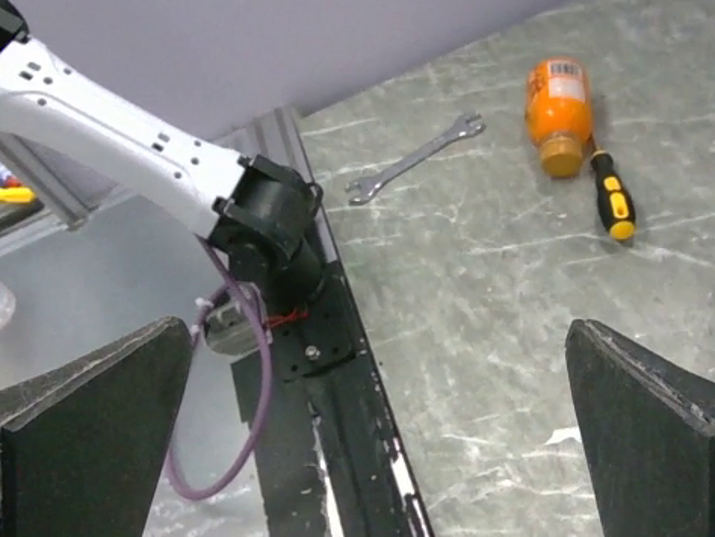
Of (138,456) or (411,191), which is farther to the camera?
(411,191)

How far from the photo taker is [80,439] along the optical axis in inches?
4.11

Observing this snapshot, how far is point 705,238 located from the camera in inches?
21.07

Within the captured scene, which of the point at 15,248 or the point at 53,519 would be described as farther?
the point at 15,248

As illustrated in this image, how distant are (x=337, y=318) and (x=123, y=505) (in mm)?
488

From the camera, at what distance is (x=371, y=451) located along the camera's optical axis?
52.8 centimetres

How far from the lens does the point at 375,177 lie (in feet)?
2.34

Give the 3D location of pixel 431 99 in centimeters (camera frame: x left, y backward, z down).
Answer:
(-8.8, -76.2, -19.9)

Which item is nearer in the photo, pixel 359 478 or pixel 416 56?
pixel 359 478

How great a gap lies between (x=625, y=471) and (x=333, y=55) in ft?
2.48

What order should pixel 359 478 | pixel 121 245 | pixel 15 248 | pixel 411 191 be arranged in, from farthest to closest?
pixel 15 248 → pixel 121 245 → pixel 411 191 → pixel 359 478

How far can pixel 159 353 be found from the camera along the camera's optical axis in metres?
0.14

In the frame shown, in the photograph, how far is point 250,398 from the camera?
23.33 inches

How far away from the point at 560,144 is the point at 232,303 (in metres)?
0.35

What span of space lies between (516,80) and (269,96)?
0.993 feet

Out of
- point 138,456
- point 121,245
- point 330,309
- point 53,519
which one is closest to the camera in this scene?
point 53,519

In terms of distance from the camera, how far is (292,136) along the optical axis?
799 millimetres

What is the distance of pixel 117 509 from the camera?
0.12 metres

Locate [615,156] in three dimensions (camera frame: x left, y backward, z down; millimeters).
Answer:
(-252, -619, -109)

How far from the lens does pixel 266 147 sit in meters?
0.80

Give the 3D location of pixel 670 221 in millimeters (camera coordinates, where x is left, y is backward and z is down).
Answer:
(-275, -556, -41)

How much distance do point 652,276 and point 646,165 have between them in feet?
0.42

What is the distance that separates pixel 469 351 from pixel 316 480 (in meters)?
0.16
